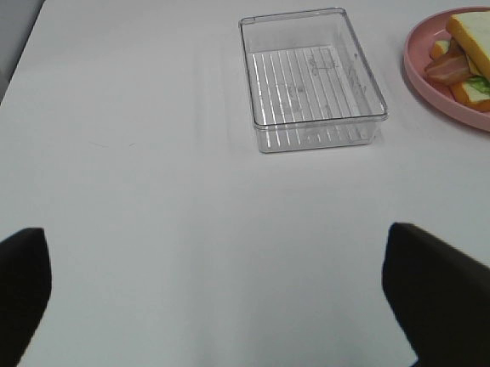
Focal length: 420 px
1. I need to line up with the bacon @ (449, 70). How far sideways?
261 mm to the right to line up with the bacon @ (449, 70).
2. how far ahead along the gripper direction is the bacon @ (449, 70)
359 mm forward.
